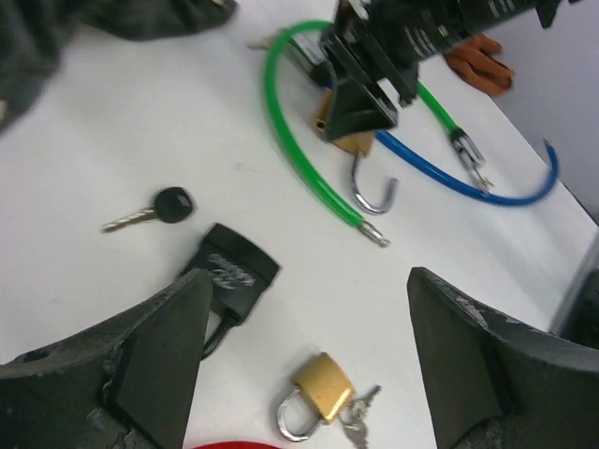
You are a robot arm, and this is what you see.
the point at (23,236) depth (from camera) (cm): 24.4
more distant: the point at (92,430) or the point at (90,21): point at (90,21)
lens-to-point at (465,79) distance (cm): 63.1
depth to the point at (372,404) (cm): 29.4
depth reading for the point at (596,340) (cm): 43.7
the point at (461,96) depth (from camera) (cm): 60.4
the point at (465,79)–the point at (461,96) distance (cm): 4.8
